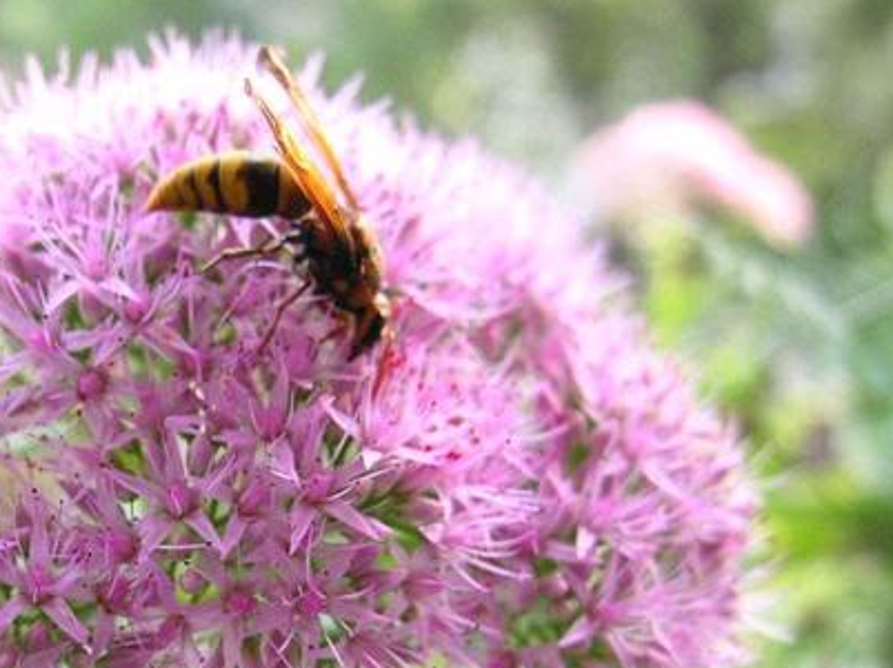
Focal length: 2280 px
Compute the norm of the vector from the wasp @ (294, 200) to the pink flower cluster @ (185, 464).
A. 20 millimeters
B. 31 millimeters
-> A. 20 millimeters
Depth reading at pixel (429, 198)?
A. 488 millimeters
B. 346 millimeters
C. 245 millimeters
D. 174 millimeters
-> D. 174 millimeters
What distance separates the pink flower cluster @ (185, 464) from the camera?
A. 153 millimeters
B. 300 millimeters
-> A. 153 millimeters
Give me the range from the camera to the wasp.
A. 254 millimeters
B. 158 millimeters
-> B. 158 millimeters
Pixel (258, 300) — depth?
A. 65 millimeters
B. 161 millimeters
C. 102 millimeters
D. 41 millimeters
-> B. 161 millimeters
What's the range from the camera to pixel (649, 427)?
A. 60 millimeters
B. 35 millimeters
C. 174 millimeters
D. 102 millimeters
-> C. 174 millimeters
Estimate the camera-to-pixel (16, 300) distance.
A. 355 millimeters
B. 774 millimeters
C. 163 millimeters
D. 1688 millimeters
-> C. 163 millimeters
